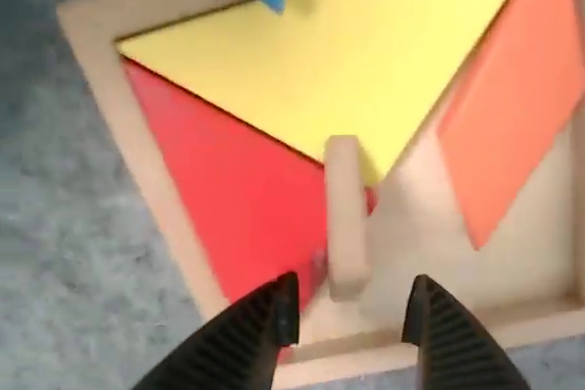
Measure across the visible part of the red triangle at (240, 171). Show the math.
Physical size ≈ 3.3 cm
Opposite edges: (180, 198), (292, 150)
Apparent size = √((292 - 180)² + (198 - 150)²) = 122 px
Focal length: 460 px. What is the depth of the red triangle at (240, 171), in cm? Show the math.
Distance from the camera = focal length × physical size / apparent size = 460 × 3.3 / 122 = 12.4 cm
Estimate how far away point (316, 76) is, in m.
0.108
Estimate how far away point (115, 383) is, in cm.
16.1
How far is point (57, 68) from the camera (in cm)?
11.6
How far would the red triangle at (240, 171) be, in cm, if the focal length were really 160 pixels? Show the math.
Distance from the camera = focal length × physical size / apparent size = 160 × 3.3 / 122 = 4.3 cm
